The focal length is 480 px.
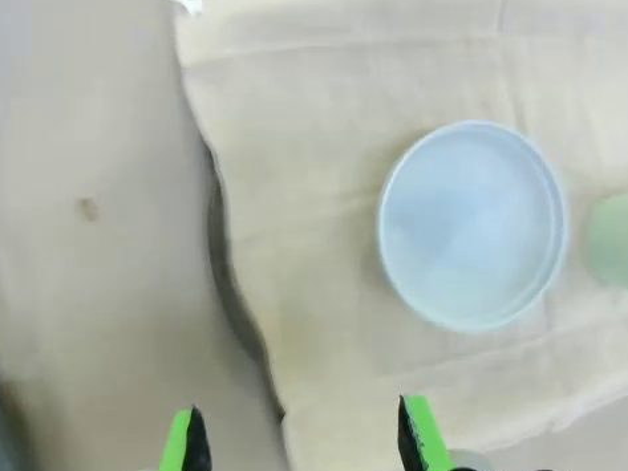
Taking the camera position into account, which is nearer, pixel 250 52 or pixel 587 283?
pixel 250 52

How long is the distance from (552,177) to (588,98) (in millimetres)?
108

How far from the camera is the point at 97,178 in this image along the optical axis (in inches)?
10.63

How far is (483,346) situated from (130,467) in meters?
0.26

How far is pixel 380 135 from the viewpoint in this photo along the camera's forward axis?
0.28 meters

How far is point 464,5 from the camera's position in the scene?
0.27 m

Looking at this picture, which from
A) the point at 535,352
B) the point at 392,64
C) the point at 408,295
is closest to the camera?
the point at 408,295

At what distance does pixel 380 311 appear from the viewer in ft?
0.95

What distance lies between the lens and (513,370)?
0.999 feet

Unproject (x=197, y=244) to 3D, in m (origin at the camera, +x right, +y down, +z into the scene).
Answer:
(-0.070, 0.005, 0.282)

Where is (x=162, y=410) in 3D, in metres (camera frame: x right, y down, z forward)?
(-0.099, 0.111, 0.286)

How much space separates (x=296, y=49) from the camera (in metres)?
0.26

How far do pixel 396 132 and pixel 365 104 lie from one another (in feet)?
0.08

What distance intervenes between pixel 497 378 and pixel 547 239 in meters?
0.11

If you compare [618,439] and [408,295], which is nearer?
[408,295]

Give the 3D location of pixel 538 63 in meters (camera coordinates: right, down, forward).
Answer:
(0.151, -0.121, 0.292)

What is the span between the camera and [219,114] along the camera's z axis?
9.88 inches

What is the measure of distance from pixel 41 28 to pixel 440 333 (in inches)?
12.83

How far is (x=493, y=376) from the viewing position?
302mm

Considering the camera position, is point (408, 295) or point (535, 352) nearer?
point (408, 295)

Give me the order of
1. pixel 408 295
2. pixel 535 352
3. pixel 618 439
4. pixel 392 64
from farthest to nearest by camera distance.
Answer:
pixel 618 439 > pixel 535 352 > pixel 392 64 > pixel 408 295

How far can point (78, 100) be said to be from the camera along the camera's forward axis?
0.866ft

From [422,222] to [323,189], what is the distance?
0.195ft
